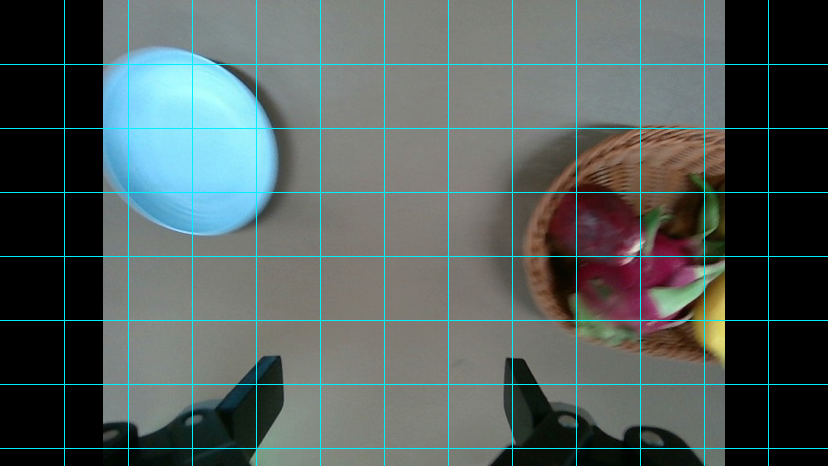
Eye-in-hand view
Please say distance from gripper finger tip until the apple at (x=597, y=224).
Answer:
about 25 centimetres
